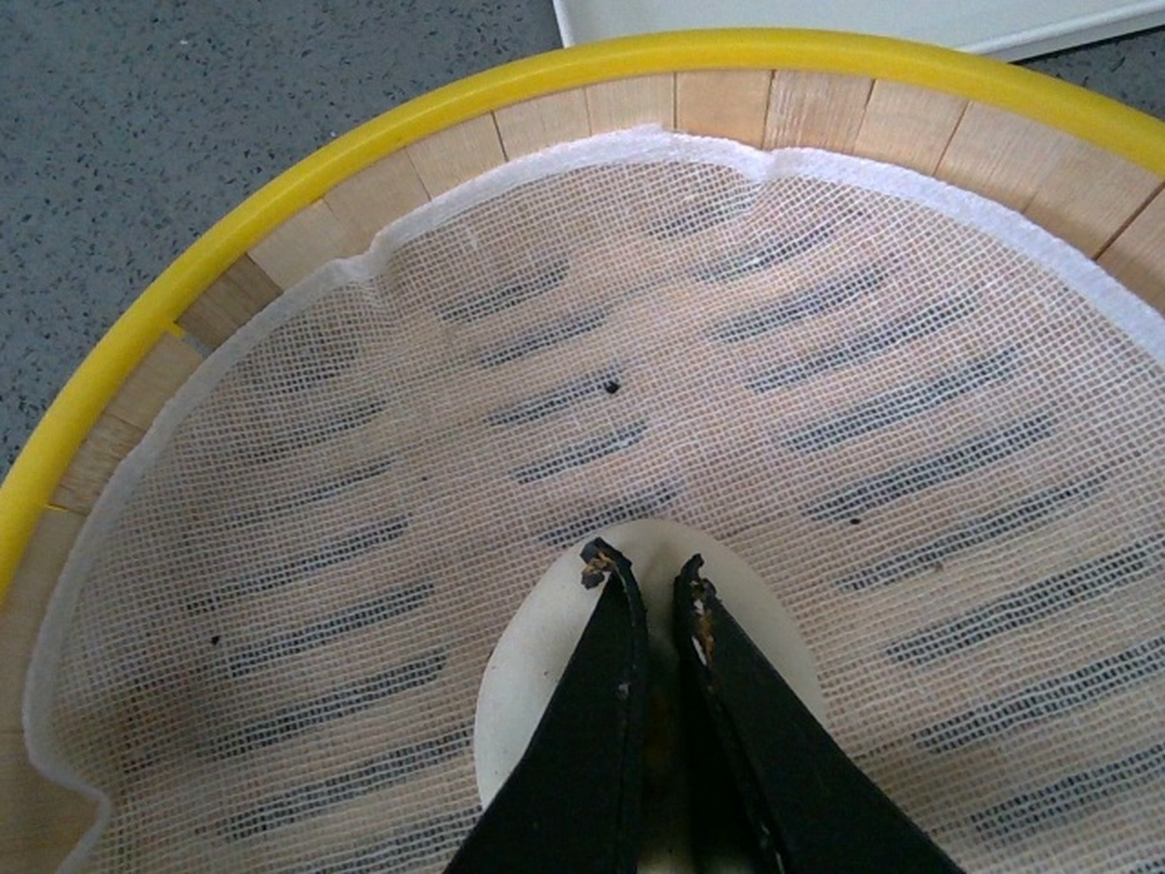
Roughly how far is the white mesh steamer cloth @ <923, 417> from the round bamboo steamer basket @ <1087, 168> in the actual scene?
roughly 1.8 inches
